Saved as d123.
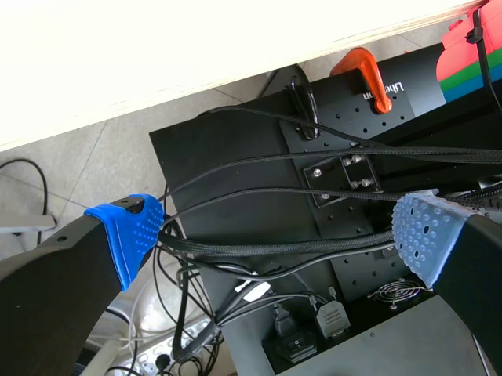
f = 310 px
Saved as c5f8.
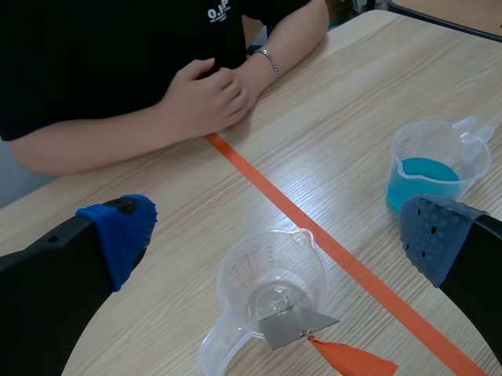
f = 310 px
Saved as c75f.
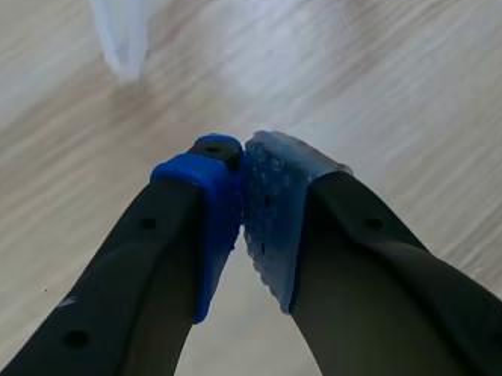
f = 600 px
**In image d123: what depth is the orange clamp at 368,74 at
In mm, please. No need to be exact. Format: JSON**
{"estimate_mm": 415}

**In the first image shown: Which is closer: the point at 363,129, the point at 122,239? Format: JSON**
{"estimate": "point at 122,239"}

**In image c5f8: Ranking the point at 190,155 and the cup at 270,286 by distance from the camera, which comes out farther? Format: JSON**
{"estimate": "point at 190,155"}

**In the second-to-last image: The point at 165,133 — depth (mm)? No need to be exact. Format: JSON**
{"estimate_mm": 463}

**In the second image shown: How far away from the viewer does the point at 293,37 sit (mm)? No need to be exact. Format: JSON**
{"estimate_mm": 573}

